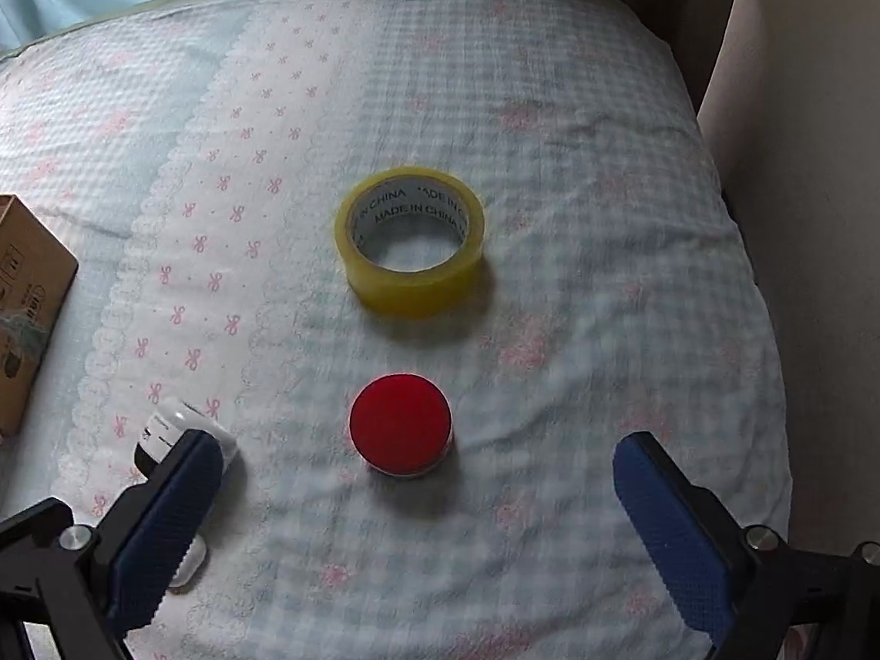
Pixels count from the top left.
Is the statement that the red lid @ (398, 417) outsizes the yellow tape roll in real life untrue?

yes

Would the yellow tape roll take up less room on the table than the red lid?

no

